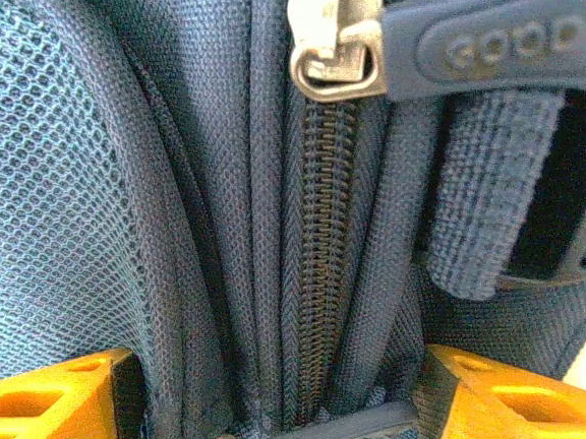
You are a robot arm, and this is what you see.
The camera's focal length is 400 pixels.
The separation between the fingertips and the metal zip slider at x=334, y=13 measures 74 mm.
